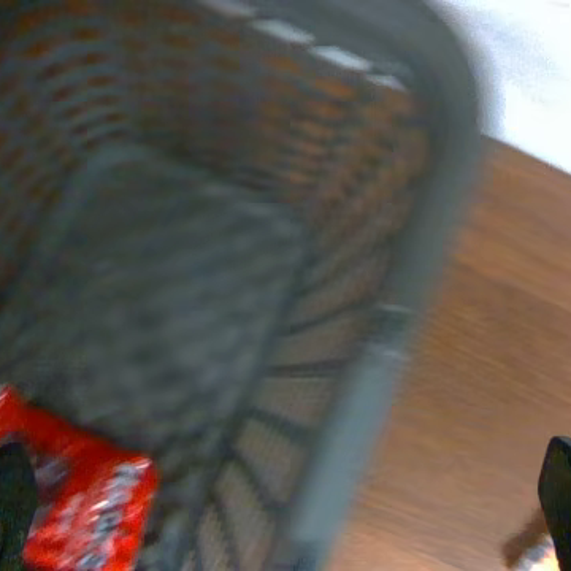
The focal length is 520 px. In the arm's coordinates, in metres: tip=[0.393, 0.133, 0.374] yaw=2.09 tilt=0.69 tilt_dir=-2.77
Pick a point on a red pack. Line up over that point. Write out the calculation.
Red pack: at (94, 478)
Where the gripper would land: (238, 419)
Gap right in the picture ≈ -0.108 m
Gap up in the picture ≈ -0.044 m
Picture right, in the arm's axes = (cos(yaw), sin(yaw)) = (cos(2.09), sin(2.09)) = (-0.496, 0.868)
Picture up, in the arm's axes = (-sin(yaw), cos(yaw)) = (-0.868, -0.496)
Move = gap right × picture right + gap up × picture up = -0.108 × (-0.496, 0.868) + (-0.044) × (-0.868, -0.496) = (0.092, -0.072) m
Target = tip + move = (0.393, 0.133) + (0.092, -0.072) = (0.485, 0.061) m
Distance to move = √(0.092² + (-0.072)²) = 0.117 m
Lined up already (within 0.02 m)? 0.117 ≥ 0.02, so no
